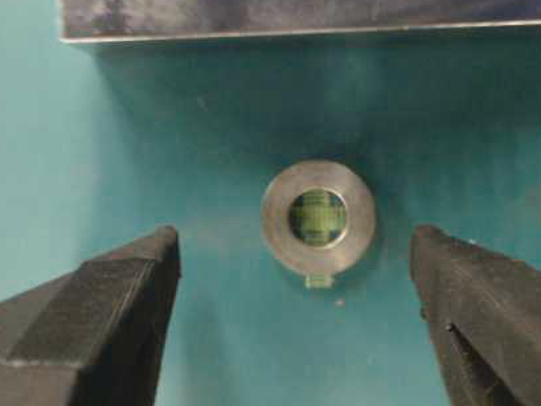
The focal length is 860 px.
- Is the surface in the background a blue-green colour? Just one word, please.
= Yes
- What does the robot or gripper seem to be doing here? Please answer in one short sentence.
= It seems to be lining up its fingers to pick up a small metal ring.
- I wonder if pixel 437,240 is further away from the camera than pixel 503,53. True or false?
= False.
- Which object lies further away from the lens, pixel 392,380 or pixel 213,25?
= pixel 392,380
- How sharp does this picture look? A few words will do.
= Somewhat soft and blurry
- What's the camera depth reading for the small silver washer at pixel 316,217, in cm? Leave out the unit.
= 17.8
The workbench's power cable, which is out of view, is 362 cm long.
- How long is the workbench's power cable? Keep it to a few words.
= 362 cm
